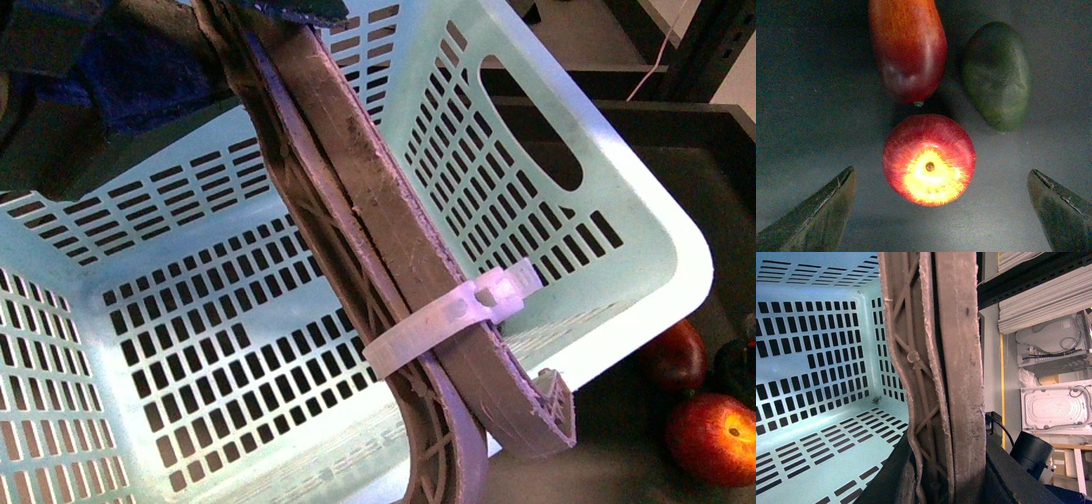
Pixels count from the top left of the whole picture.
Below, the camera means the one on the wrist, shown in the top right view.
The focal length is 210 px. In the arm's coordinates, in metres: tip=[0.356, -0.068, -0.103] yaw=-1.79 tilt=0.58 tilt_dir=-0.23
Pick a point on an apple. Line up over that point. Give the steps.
Apple: pixel (929, 165)
Going straight down, the gripper lands at: (933, 163)
Offset right in the picture: about -0.003 m
Offset up in the picture: about -0.002 m
Picture right, in the arm's axes = (cos(yaw), sin(yaw)) = (cos(-1.79), sin(-1.79)) = (-0.217, -0.976)
Picture up, in the arm's axes = (-sin(yaw), cos(yaw)) = (0.976, -0.217)
Move = offset right * picture right + offset up * picture up = -0.003 * (-0.217, -0.976) + (-0.002) * (0.976, -0.217) = (-0.001, 0.003) m
Target = tip + move = (0.356, -0.068) + (-0.001, 0.003) = (0.355, -0.065) m
Distance to move = sqrt((-0.001)^2 + 0.003^2) = 0.003 m
Lined up to begin with (within 0.02 m)? 0.003 < 0.02, so yes
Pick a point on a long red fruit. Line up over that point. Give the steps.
Long red fruit: pixel (908, 47)
Going straight down, the gripper lands at: (933, 163)
Offset right in the picture: about -0.020 m
Offset up in the picture: about 0.086 m
Picture right, in the arm's axes = (cos(yaw), sin(yaw)) = (cos(-1.79), sin(-1.79)) = (-0.217, -0.976)
Picture up, in the arm's axes = (-sin(yaw), cos(yaw)) = (0.976, -0.217)
Move = offset right * picture right + offset up * picture up = -0.020 * (-0.217, -0.976) + 0.086 * (0.976, -0.217) = (0.088, 0.001) m
Target = tip + move = (0.356, -0.068) + (0.088, 0.001) = (0.444, -0.067) m
Distance to move = sqrt(0.088^2 + 0.001^2) = 0.088 m
Lined up to begin with (within 0.02 m)? 0.088 >= 0.02, so no
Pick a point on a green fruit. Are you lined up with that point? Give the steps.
Green fruit: pixel (997, 73)
Going straight down, the gripper lands at: (933, 163)
Offset right in the picture: about 0.050 m
Offset up in the picture: about 0.069 m
Picture right, in the arm's axes = (cos(yaw), sin(yaw)) = (cos(-1.79), sin(-1.79)) = (-0.217, -0.976)
Picture up, in the arm's axes = (-sin(yaw), cos(yaw)) = (0.976, -0.217)
Move = offset right * picture right + offset up * picture up = 0.050 * (-0.217, -0.976) + 0.069 * (0.976, -0.217) = (0.056, -0.064) m
Target = tip + move = (0.356, -0.068) + (0.056, -0.064) = (0.412, -0.132) m
Distance to move = sqrt(0.056^2 + (-0.064)^2) = 0.085 m
Lined up (within 0.02 m)? 0.085 >= 0.02, so no
